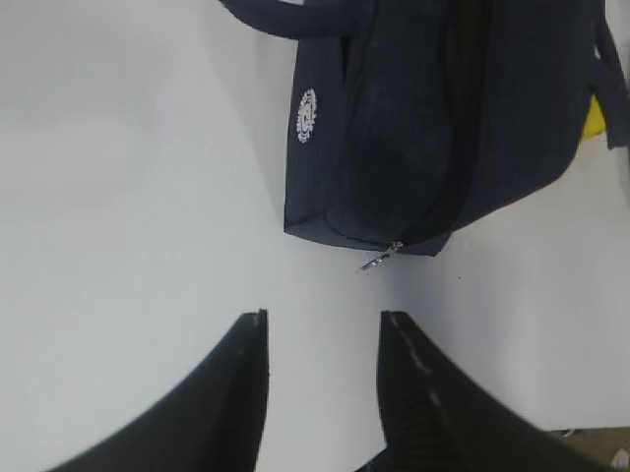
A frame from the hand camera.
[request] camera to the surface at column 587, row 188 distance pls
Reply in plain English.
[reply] The distance from the camera to the surface at column 587, row 188 is 385 millimeters.
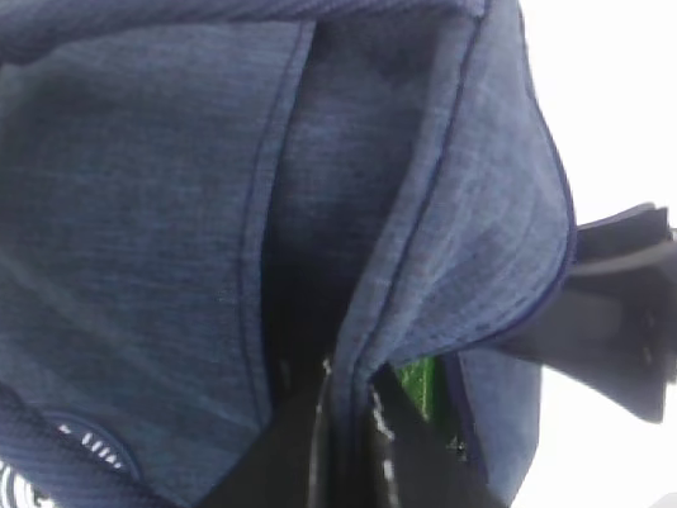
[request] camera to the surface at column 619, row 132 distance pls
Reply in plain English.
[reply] The distance from the camera to the surface at column 619, row 132 is 398 millimeters.
